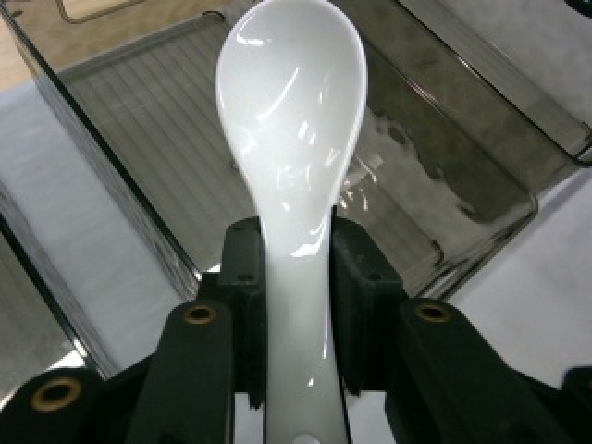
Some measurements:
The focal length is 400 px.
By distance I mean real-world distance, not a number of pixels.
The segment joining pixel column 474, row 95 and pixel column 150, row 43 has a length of 22.2 cm.
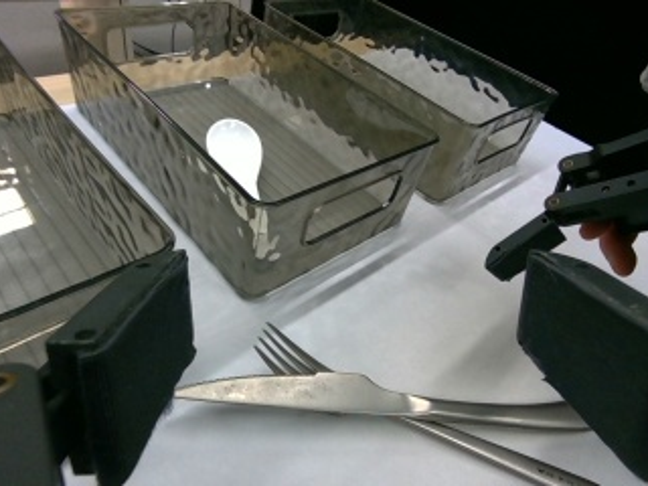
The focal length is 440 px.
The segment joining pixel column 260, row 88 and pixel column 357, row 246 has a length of 20.1 cm.
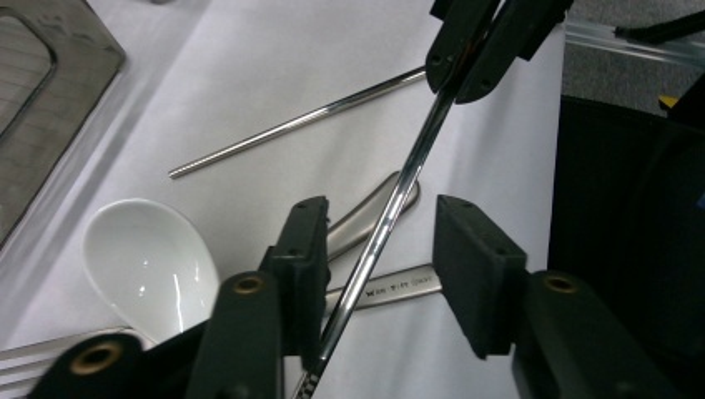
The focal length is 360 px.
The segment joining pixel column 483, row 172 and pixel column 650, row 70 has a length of 116.0 cm.
